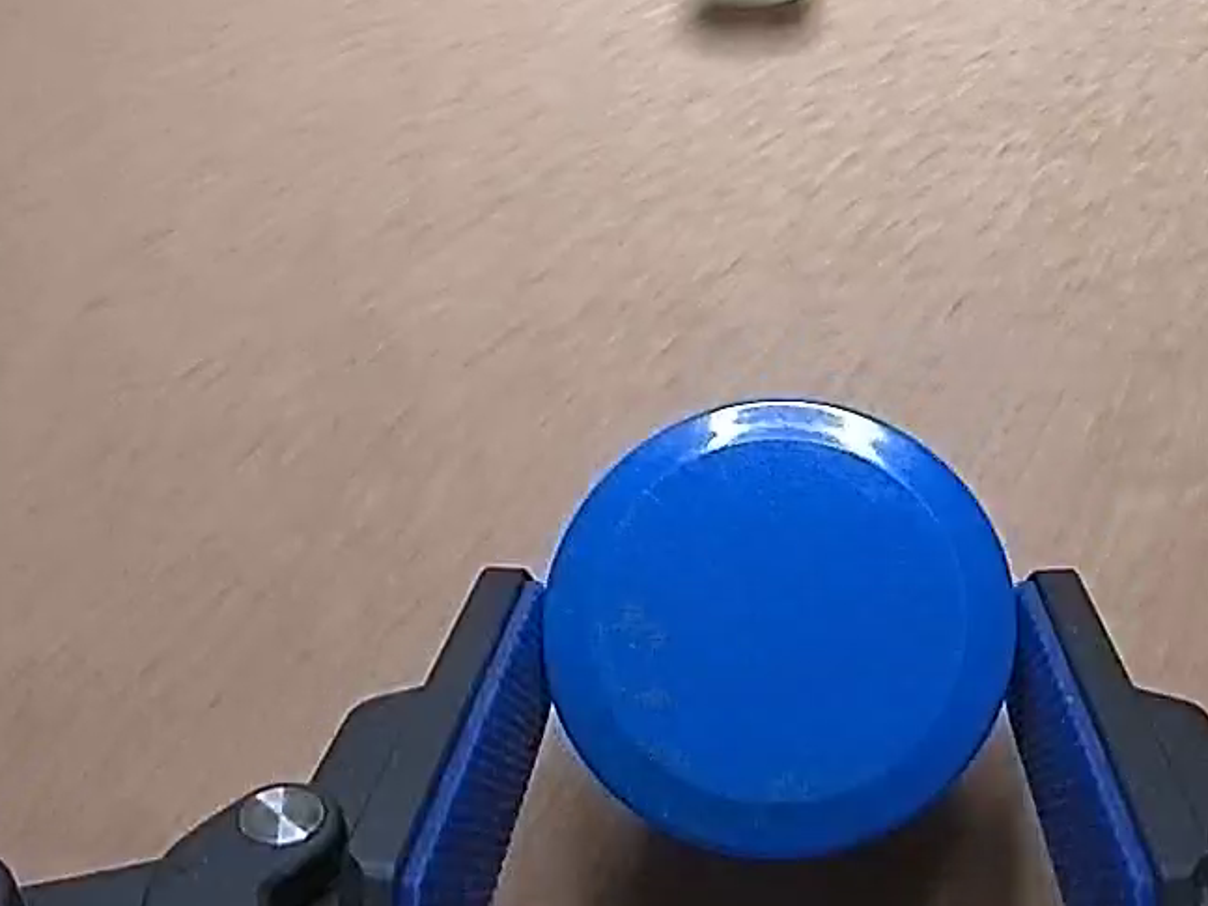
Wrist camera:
### How far back from the lens is the round blue lid at x=783, y=609?
around 108 millimetres

### Determine the physical width of the round blue lid at x=783, y=609.
around 46 millimetres

